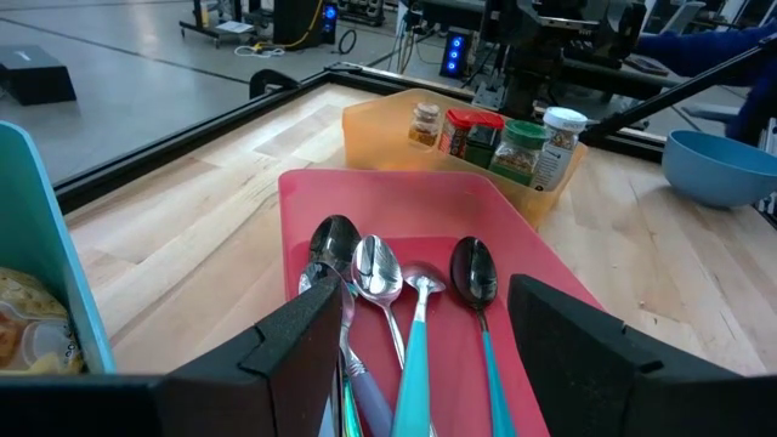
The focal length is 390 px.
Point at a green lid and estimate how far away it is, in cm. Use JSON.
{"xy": [525, 134], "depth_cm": 35.6}
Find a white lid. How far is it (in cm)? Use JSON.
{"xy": [565, 119], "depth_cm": 35.5}
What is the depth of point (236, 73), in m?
3.62
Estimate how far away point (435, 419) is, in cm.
23.4
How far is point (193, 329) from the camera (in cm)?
26.3
